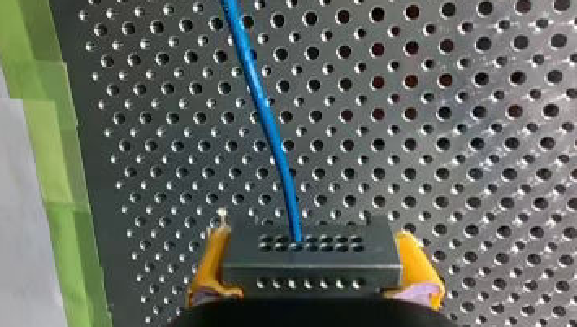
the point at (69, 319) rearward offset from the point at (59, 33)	3.6 inches
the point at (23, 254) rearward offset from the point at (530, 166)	4.7 inches
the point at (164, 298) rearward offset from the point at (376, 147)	3.0 inches
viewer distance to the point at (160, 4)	12.4 inches
